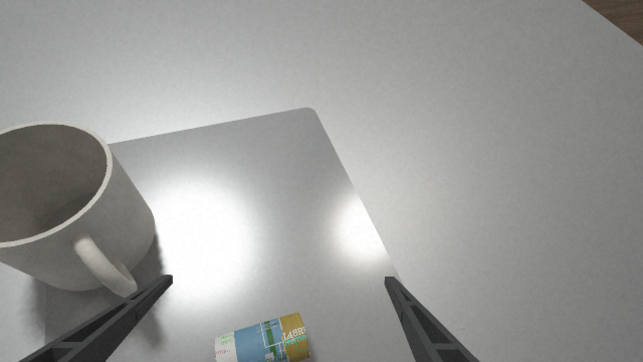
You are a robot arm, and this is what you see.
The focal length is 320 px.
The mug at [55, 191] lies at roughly 26.2cm from the camera.
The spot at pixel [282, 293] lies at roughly 26.6cm from the camera.
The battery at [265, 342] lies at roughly 21.6cm from the camera.
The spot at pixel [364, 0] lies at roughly 54.0cm from the camera.
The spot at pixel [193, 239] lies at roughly 28.0cm from the camera.
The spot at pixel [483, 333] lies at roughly 27.2cm from the camera.
